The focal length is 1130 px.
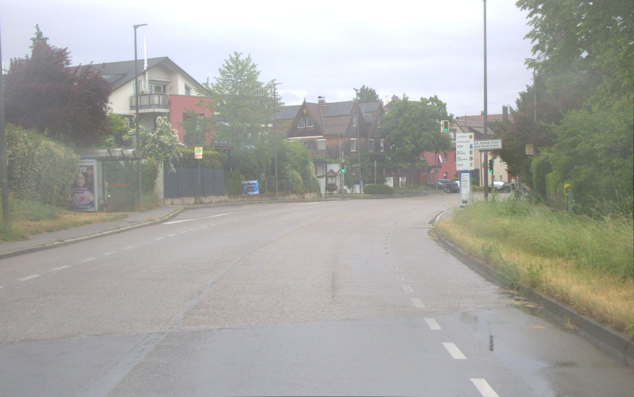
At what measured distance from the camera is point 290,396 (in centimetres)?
823

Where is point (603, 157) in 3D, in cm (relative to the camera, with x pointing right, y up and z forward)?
(901, 114, 3534)

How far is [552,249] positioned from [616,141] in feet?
41.4

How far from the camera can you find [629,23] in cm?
2497

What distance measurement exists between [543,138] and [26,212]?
3895 cm

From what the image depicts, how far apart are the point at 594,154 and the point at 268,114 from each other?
150ft

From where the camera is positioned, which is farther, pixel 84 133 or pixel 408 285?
pixel 84 133

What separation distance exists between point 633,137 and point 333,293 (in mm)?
17423

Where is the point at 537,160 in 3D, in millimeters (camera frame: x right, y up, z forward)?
(12697, 1931, 64556)

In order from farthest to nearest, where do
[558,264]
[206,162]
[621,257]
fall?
[206,162] > [558,264] > [621,257]

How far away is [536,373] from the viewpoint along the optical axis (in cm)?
914

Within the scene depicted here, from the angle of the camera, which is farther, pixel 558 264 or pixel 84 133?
pixel 84 133

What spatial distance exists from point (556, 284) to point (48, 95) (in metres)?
33.2

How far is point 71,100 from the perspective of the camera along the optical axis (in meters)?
44.8

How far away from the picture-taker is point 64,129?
1767 inches

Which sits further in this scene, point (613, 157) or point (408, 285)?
point (613, 157)

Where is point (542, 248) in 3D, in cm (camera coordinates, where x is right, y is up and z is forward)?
(393, -93, 1951)

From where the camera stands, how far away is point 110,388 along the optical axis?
8130mm

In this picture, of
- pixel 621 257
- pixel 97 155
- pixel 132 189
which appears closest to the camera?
pixel 621 257

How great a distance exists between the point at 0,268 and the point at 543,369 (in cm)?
1128

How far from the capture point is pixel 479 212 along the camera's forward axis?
3128 cm

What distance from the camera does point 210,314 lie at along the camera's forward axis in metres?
13.0

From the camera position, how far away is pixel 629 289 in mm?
12977
